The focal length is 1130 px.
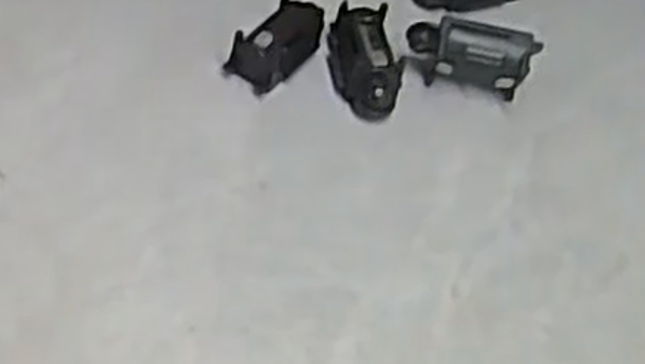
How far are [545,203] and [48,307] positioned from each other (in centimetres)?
13.7

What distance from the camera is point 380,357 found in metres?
0.272

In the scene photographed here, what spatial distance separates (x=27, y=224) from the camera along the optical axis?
275 millimetres

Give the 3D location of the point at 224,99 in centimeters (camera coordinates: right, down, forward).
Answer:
(-2.8, -2.3, 31.8)

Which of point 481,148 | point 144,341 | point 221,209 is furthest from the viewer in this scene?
point 481,148

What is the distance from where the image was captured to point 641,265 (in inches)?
12.19

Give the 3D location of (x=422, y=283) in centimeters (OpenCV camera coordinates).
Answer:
(2.5, 2.6, 29.0)

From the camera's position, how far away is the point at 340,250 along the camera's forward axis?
0.291 meters

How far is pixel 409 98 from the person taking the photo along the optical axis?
33.3 cm

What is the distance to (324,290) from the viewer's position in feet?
0.928

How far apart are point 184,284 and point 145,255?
0.013 m

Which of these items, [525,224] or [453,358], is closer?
[453,358]

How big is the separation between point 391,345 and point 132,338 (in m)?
0.063

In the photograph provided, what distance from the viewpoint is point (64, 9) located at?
0.334 meters

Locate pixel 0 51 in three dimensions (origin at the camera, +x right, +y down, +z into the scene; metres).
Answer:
(-0.092, -0.038, 0.317)

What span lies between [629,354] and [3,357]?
153mm

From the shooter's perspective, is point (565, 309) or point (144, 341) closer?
point (144, 341)

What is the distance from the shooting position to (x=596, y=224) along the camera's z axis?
31.5 centimetres

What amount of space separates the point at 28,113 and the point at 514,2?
0.510 ft

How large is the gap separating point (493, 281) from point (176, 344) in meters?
0.084

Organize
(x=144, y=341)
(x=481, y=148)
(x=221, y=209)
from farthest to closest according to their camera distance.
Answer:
1. (x=481, y=148)
2. (x=221, y=209)
3. (x=144, y=341)

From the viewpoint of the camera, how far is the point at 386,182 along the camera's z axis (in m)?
0.309
